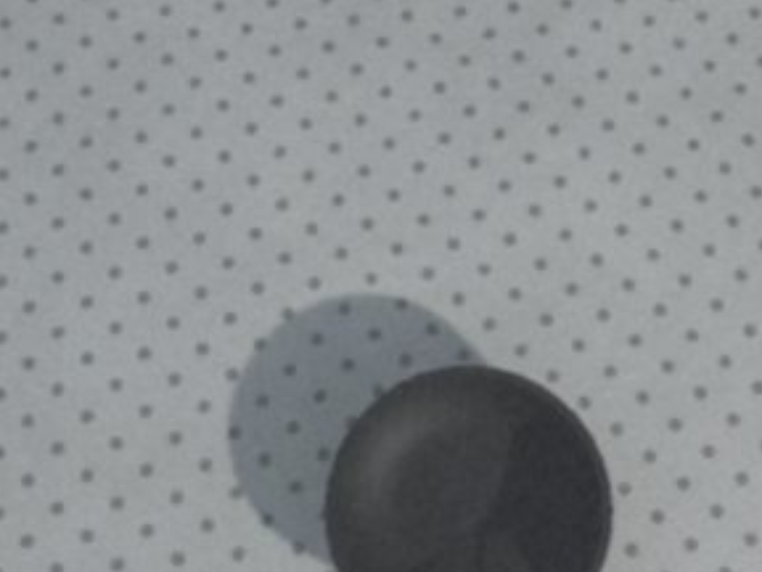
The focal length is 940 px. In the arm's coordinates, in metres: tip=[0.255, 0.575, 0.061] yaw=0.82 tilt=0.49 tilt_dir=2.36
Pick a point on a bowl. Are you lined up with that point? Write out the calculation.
Bowl: at (464, 483)
Going straight down, the gripper lands at: (476, 532)
Offset right in the image ≈ -0.004 m
Offset up in the image ≈ 0.014 m
Image right, in the arm's axes = (cos(yaw), sin(yaw)) = (cos(0.82), sin(0.82)) = (0.682, 0.731)
Image up, in the arm's axes = (-sin(yaw), cos(yaw)) = (-0.731, 0.682)
Move = offset right * image right + offset up * image up = -0.004 * (0.682, 0.731) + 0.014 * (-0.731, 0.682) = (-0.013, 0.007) m
New position = tip + move = (0.255, 0.575) + (-0.013, 0.007) = (0.242, 0.582) m
Length of the move = sqrt((-0.013)^2 + 0.007^2) = 0.015 m
Lined up (within 0.02 m)? 0.015 < 0.02, so yes
